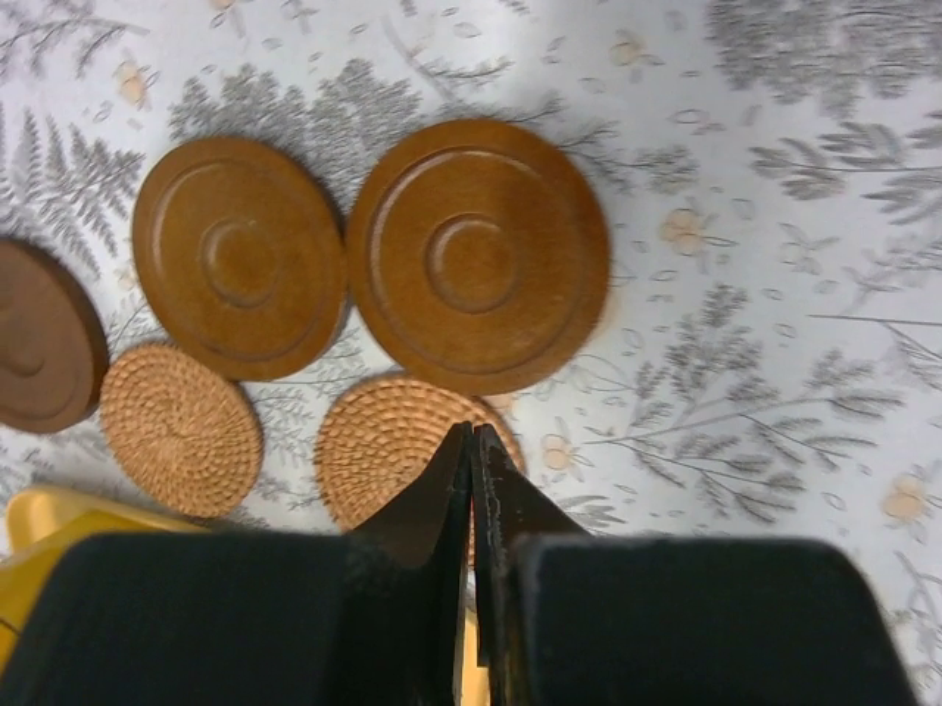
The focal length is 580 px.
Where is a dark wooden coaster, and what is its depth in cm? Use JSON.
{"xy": [53, 346], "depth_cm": 30.0}
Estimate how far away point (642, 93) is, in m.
0.205
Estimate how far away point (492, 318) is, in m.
0.235
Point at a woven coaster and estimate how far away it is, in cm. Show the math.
Position in the image: (181, 427)
Edges: (104, 384), (255, 480)
Size in the image = √((255 − 104)² + (480 − 384)²) = 179 px
Physical size ≈ 9.7 cm
Distance from the camera = focal length × physical size ÷ size in the image = 580 × 9.7 ÷ 179 = 31.4 cm
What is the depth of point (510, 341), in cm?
23.6
